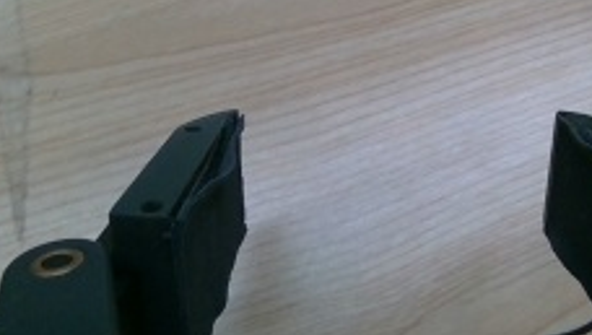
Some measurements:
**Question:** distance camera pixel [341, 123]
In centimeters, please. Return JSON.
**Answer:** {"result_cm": 14.3}

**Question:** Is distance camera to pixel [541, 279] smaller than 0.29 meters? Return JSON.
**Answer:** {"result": true}

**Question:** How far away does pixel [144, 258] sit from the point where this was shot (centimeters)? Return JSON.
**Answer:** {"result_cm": 7.2}

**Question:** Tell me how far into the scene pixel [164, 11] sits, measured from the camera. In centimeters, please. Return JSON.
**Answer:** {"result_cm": 15.7}

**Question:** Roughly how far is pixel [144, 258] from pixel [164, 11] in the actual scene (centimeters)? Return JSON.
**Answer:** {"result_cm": 10.2}

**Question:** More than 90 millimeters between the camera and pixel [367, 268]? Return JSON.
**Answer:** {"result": true}

